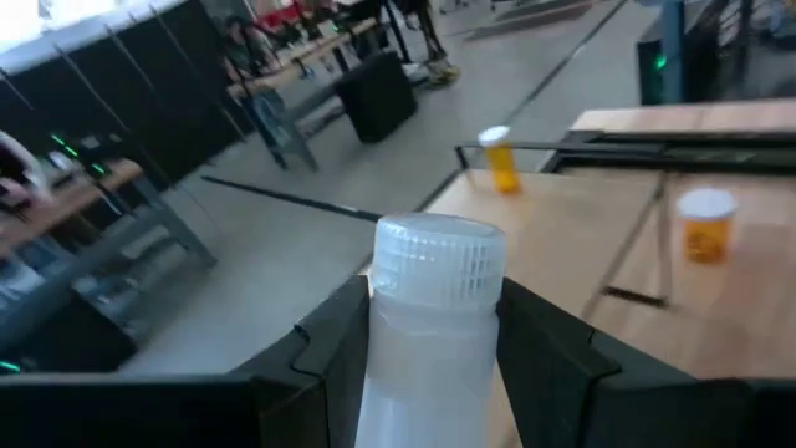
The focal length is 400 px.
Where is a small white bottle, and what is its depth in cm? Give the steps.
Location: (438, 269)
Edge pixels: (371, 328), (495, 339)
Span in pixels = sqrt((495 - 371)^2 + (339 - 328)^2) = 124 px
True span ≈ 2.8 cm
Distance = focal length * true span / span in pixels = 400 * 2.8 / 124 = 9.0 cm
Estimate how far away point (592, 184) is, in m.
0.354
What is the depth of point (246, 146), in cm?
488.8
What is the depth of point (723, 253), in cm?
41.3
